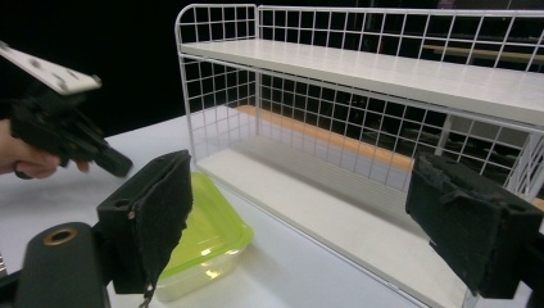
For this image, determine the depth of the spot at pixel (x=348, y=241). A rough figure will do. The camera sees the spot at pixel (x=348, y=241) at a depth of 13 in.
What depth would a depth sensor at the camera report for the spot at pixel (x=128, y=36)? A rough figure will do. The depth at the spot at pixel (x=128, y=36) is 28 in.
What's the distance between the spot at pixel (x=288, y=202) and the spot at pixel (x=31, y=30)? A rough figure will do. A string stretched from the spot at pixel (x=288, y=202) to the spot at pixel (x=31, y=30) would measure 26 in.
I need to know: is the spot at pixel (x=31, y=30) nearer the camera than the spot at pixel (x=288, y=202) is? No.
